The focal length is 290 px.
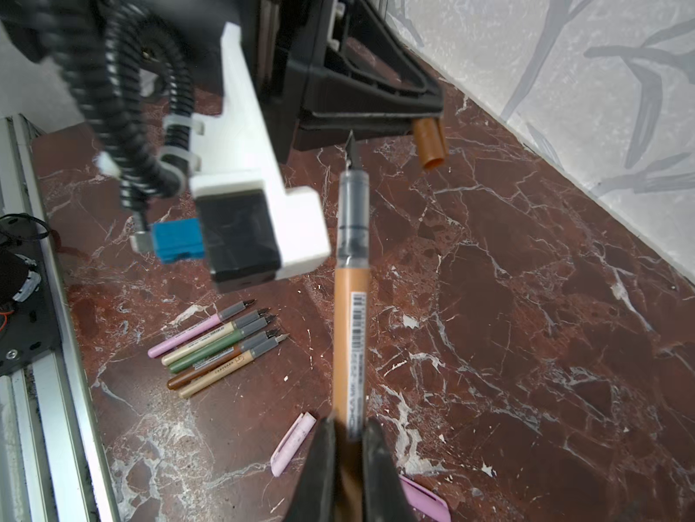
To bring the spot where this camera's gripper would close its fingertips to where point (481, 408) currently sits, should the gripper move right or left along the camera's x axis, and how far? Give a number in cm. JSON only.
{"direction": "right", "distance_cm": 14.9}

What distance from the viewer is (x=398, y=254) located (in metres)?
0.405

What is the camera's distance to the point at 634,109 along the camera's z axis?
16.47 inches

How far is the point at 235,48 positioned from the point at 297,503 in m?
0.136

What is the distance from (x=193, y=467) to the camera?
0.928ft

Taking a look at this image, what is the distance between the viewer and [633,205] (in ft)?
1.519

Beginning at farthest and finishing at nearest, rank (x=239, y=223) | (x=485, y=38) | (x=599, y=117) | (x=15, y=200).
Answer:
(x=485, y=38), (x=599, y=117), (x=15, y=200), (x=239, y=223)

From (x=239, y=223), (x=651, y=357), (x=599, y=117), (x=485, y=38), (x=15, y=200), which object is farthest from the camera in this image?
(x=485, y=38)

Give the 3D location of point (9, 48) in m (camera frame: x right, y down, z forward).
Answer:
(-0.496, -0.292, 0.426)

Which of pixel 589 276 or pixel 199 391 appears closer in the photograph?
pixel 199 391

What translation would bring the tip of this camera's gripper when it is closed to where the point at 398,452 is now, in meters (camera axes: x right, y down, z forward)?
(0.054, 0.132, 0.206)

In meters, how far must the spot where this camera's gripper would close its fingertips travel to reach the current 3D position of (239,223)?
0.075

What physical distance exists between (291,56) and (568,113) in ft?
1.804

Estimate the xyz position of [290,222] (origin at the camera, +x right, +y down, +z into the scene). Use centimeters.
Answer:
(-2.2, -1.4, 11.2)

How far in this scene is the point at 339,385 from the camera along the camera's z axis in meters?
0.092

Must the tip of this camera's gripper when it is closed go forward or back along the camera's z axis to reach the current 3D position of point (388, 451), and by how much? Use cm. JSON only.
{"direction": "back", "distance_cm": 1.9}

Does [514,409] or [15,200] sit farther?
[15,200]

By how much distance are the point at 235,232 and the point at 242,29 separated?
0.071 meters

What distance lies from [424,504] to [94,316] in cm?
40.6

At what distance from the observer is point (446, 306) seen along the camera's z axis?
1.230ft

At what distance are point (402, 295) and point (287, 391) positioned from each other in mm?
174

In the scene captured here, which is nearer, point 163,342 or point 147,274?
point 163,342

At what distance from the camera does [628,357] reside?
35.9 cm

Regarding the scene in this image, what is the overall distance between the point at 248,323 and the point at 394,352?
0.570 ft

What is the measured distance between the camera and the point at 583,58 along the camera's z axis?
441mm

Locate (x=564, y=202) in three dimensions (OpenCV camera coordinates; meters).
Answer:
(0.340, -0.086, 0.465)

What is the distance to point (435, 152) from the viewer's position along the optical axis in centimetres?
15.9
